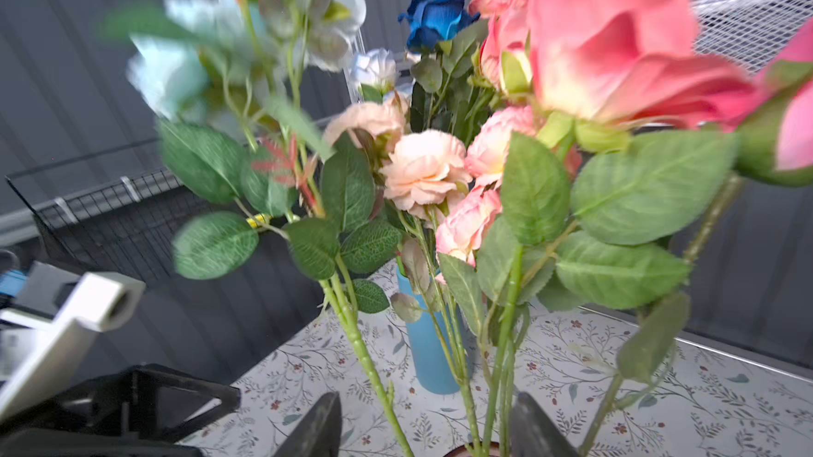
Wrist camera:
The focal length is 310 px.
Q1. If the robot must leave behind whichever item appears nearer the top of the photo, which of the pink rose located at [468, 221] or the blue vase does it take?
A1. The blue vase

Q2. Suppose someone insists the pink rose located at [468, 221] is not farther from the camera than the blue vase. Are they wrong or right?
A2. Right

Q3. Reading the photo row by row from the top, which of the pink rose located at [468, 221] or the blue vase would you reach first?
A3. The pink rose

